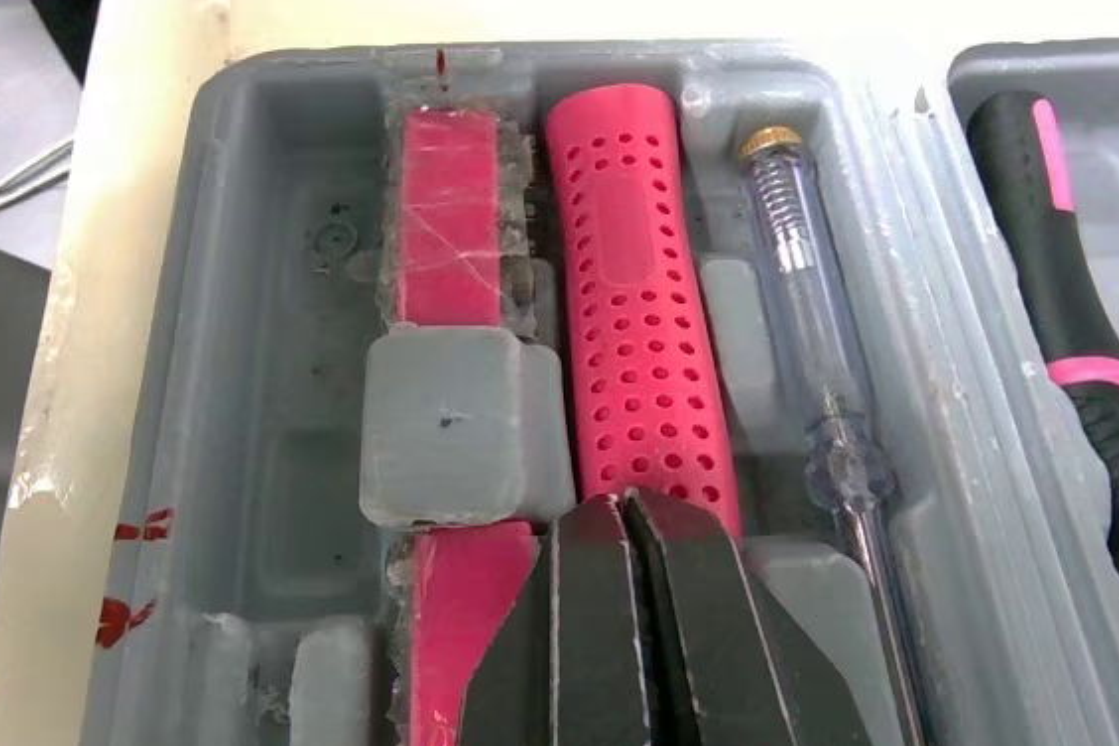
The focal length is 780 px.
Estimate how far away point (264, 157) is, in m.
0.134
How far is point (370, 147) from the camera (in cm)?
14.0
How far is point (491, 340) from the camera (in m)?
0.113
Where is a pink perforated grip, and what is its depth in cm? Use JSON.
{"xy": [637, 336], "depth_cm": 11.3}
